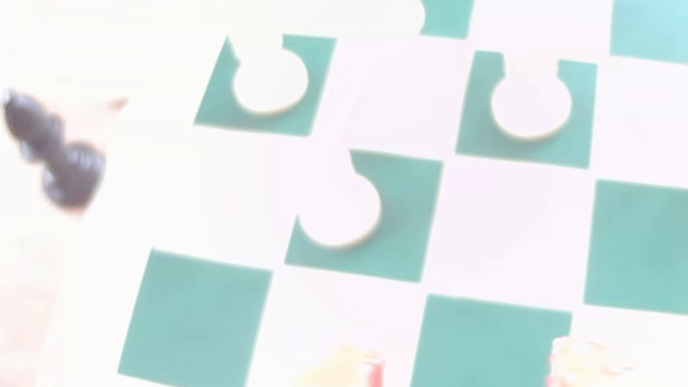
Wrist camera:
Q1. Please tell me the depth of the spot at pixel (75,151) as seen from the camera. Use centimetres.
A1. Maybe 24.9 centimetres.

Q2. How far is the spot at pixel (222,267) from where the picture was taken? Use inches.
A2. 9.2 inches from the camera.

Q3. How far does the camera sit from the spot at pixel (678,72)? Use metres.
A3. Depth: 0.241 metres.

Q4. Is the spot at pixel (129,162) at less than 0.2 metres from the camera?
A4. No

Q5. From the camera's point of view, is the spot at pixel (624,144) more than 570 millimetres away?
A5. No

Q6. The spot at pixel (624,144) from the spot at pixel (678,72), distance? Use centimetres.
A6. That's roughly 3.0 centimetres.

